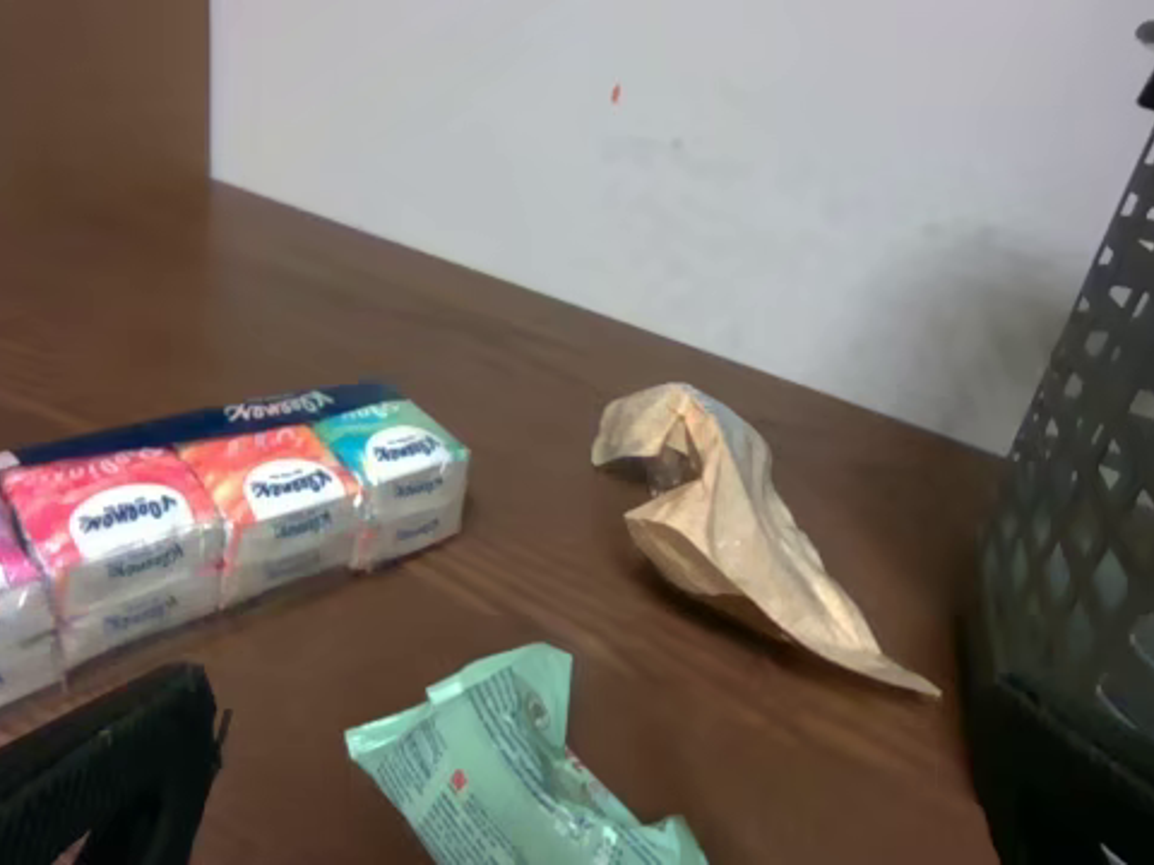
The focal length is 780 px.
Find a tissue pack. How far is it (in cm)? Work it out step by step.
Position in the image: (282, 488)
Edge pixels: (258, 434), (299, 577)
Span in the image = √((299 - 258)² + (577 - 434)²) = 149 px
Physical span ≈ 5.9 cm
Distance from the camera = focal length × physical span / span in the image = 780 × 5.9 / 149 = 30.9 cm
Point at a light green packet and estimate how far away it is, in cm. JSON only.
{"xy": [501, 801], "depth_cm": 22.4}
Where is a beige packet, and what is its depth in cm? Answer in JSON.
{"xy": [720, 537], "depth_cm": 34.3}
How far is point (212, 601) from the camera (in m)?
0.29
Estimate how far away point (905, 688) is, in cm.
36.0
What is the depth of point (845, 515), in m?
0.47
